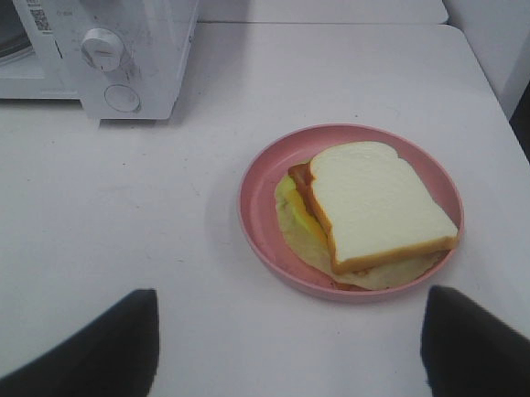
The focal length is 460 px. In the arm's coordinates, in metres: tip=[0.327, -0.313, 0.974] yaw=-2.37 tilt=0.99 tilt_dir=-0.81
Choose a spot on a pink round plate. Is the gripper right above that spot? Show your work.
Pink round plate: pixel (263, 228)
Where the gripper would land: below the picture
Error right in the picture ≈ -0.013 m
Error up in the picture ≈ 0.190 m
Picture right, in the arm's axes = (cos(yaw), sin(yaw)) = (cos(-2.37), sin(-2.37)) = (-0.717, -0.697)
Picture up, in the arm's axes = (-sin(yaw), cos(yaw)) = (0.697, -0.717)
Move = error right × picture right + error up × picture up = -0.013 × (-0.717, -0.697) + 0.190 × (0.697, -0.717) = (0.142, -0.127) m
Target = tip + move = (0.327, -0.313) + (0.142, -0.127) = (0.469, -0.440) m
Length of the move = √(0.142² + (-0.127)²) = 0.191 m
Lined up (within 0.02 m)? 0.191 ≥ 0.02, so no
